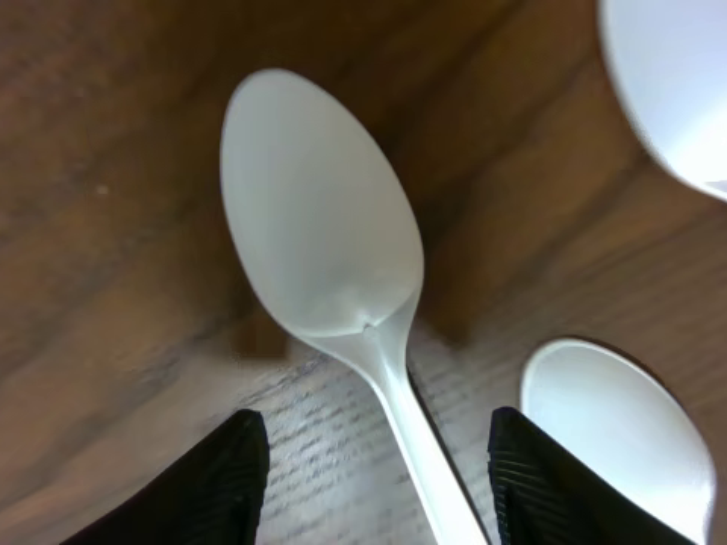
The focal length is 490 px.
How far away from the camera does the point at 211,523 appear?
0.228 ft

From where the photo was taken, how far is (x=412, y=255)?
4.19 inches

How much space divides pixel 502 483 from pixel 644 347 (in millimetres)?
48

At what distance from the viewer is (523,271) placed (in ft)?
0.35

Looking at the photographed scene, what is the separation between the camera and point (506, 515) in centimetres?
9.0

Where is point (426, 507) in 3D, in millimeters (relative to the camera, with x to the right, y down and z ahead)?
(16, 58, 121)

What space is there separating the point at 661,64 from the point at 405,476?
4.20 inches

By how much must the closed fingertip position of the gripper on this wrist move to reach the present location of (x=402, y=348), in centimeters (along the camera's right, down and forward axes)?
(0.8, -1.7, 1.6)

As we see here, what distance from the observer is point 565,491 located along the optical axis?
6.3 cm

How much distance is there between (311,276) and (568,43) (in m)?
0.07

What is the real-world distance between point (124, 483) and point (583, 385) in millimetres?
113

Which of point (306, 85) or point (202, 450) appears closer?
point (202, 450)

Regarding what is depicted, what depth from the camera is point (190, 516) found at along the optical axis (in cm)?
6.2

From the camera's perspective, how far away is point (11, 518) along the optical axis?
122 mm

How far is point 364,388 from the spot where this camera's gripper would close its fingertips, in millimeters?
21

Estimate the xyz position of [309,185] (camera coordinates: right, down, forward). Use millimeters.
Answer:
(-11, -18, 103)

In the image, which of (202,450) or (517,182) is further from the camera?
(517,182)

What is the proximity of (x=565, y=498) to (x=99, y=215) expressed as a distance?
10.1cm

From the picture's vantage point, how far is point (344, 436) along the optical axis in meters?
0.12

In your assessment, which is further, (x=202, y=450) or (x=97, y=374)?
(x=97, y=374)

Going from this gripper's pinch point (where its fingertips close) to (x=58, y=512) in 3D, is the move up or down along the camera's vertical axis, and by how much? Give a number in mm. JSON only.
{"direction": "down", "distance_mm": 25}

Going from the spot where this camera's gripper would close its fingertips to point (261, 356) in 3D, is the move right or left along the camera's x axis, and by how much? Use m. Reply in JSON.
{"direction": "left", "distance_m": 0.024}

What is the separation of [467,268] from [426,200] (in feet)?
0.06

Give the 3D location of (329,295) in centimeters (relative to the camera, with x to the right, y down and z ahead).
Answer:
(-0.7, 0.5, 10.7)

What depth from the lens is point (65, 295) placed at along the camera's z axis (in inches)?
4.29
